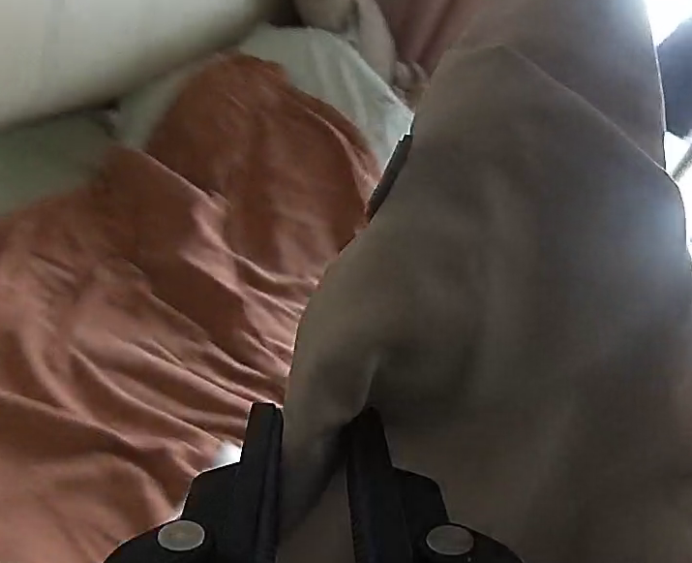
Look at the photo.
Measured in 3D, the distance from the beige garment at column 511, row 273 to pixel column 406, row 226 is 27 mm.
The camera is separated from the beige garment at column 511, row 273 by 131 mm.
Pixel column 168, row 62 appears at a camera distance of 924 mm.
Relative to the camera, pixel column 360, row 475 sits at a depth of 100 mm.
The picture puts pixel column 636, row 180 at a depth of 137 mm.
